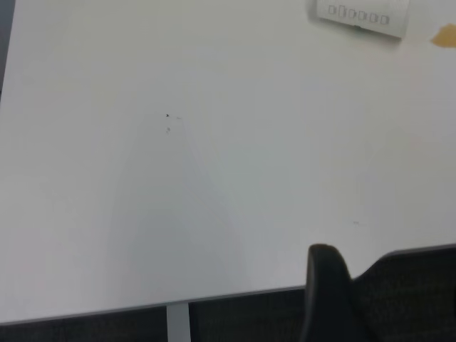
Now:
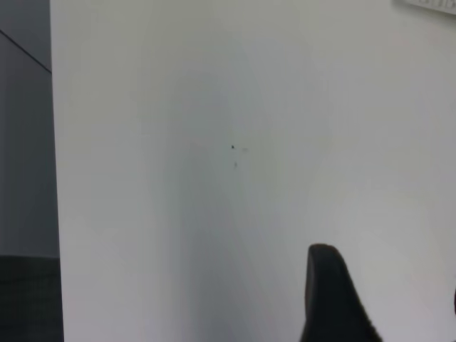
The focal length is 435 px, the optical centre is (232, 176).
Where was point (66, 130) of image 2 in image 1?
[12, 94]
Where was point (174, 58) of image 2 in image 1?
[123, 44]
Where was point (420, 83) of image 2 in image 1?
[332, 75]
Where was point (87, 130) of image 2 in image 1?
[32, 95]
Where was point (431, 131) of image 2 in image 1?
[339, 111]
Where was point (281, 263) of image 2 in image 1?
[203, 213]
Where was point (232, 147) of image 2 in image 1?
[166, 115]
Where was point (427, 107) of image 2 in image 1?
[337, 93]
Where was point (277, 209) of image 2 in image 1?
[204, 167]
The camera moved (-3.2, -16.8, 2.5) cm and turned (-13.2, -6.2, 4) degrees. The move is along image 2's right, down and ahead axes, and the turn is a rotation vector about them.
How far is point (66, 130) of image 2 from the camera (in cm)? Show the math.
Match in image 1: (12, 94)
Lens distortion: small
With the camera's turn undone = (12, 94) rotated by (13.2, 6.2, -4) degrees = (47, 5)
Disparity in y = 5 − 130 = -125 px
Pixels from centre = 5 − 176 = -171 px
Depth = (focal length × move down − pixels from centre × move ahead) ÷ disparity = (435 × (-16.8) − (-171) × 2.5) ÷ (-125) = (-7308 − (-427.5)) ÷ (-125) = -6880.5 ÷ (-125) = 55.0 cm
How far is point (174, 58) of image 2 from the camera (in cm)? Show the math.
Match in image 1: (123, 44)
Lens distortion: small
With the camera's turn undone = (123, 44) rotated by (13.2, 6.2, -4) degrees = (150, -64)
Disparity in y = -64 − 58 = -122 px
Pixels from centre = -64 − 176 = -240 px
Depth = (focal length × move down − pixels from centre × move ahead) ÷ disparity = (435 × (-16.8) − (-240) × 2.5) ÷ (-122) = (-7308 − (-600)) ÷ (-122) = -6708 ÷ (-122) = 55.0 cm
